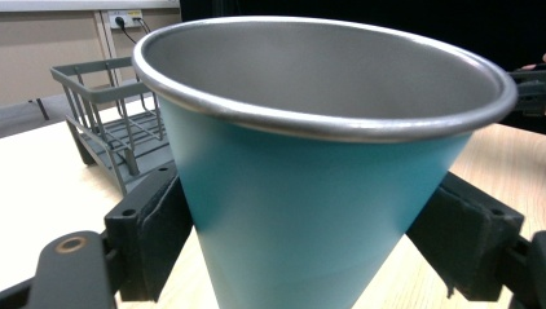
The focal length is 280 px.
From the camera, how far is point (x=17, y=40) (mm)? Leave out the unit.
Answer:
1179
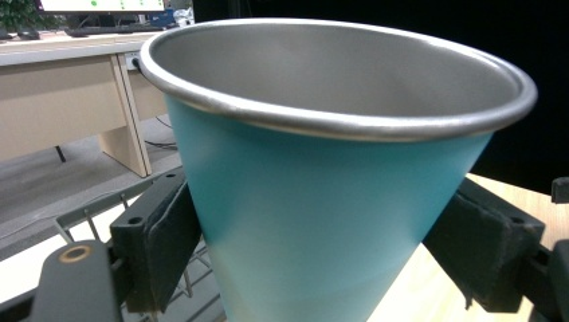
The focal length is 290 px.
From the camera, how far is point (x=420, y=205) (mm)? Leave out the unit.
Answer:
54
